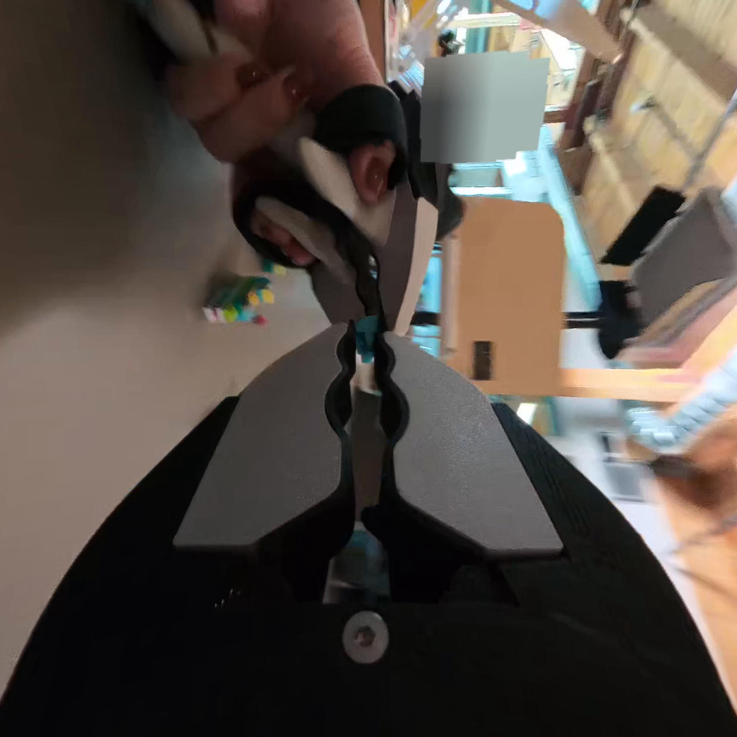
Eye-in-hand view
Q1. How far away from the viewer does the point at <710, 619> sit?
A1. 10.5 ft

Q2. Is the point at <663, 196> nearer the camera than the point at <690, 180>, or is it the reverse?
A2. The point at <663, 196>

Q3. Depth to the point at <660, 166>, please.
A3. 14.6 ft

Q4. Q: distance between the point at <710, 619> and the point at <660, 166>?
A4. 14.7 ft

Q5. Which is the far one, the point at <476, 503> or the point at <692, 444>?
A5. The point at <692, 444>

Q6. How far is the point at <690, 180> located from the point at <476, 503>?
A6. 16.5 ft

